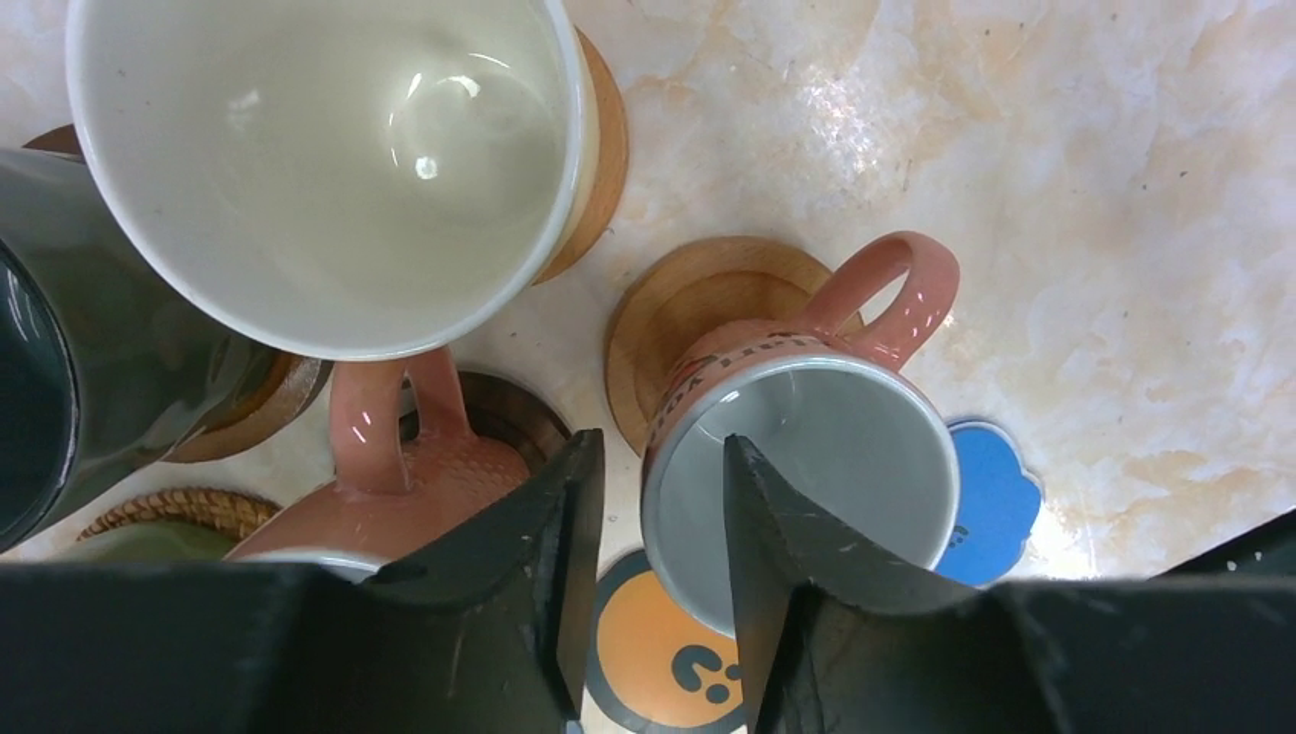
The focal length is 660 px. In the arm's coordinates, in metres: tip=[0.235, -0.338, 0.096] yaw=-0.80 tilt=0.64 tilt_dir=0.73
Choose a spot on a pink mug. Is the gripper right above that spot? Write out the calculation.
Pink mug: pixel (888, 482)
Where the gripper would land: (658, 452)
Error right in the picture ≈ 0.054 m
Error up in the picture ≈ -0.009 m
Picture right, in the arm's axes = (cos(yaw), sin(yaw)) = (cos(-0.80), sin(-0.80)) = (0.697, -0.717)
Picture up, in the arm's axes = (-sin(yaw), cos(yaw)) = (0.717, 0.697)
Move = error right × picture right + error up × picture up = 0.054 × (0.697, -0.717) + (-0.009) × (0.717, 0.697) = (0.031, -0.045) m
Goal = tip + move = (0.235, -0.338) + (0.031, -0.045) = (0.266, -0.383) m
Length of the move = √(0.031² + (-0.045)²) = 0.055 m
Lined up (within 0.02 m)? 0.055 ≥ 0.02, so no
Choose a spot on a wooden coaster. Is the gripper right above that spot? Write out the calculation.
Wooden coaster: pixel (731, 279)
Where the gripper would land: (658, 452)
Error right in the picture ≈ 0.025 m
Error up in the picture ≈ 0.031 m
Picture right, in the arm's axes = (cos(yaw), sin(yaw)) = (cos(-0.80), sin(-0.80)) = (0.697, -0.717)
Picture up, in the arm's axes = (-sin(yaw), cos(yaw)) = (0.717, 0.697)
Move = error right × picture right + error up × picture up = 0.025 × (0.697, -0.717) + 0.031 × (0.717, 0.697) = (0.040, 0.004) m
Goal = tip + move = (0.235, -0.338) + (0.040, 0.004) = (0.275, -0.334) m
Length of the move = √(0.040² + 0.004²) = 0.040 m
Lined up (within 0.02 m)? 0.040 ≥ 0.02, so no
